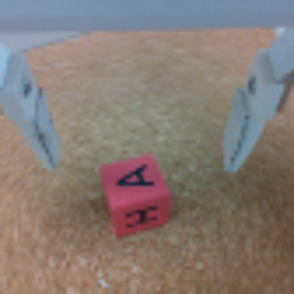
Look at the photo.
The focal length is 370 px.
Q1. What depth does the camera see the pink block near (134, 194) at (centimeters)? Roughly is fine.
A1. ~20 cm.

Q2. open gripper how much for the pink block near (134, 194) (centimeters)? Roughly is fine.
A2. ~3 cm.

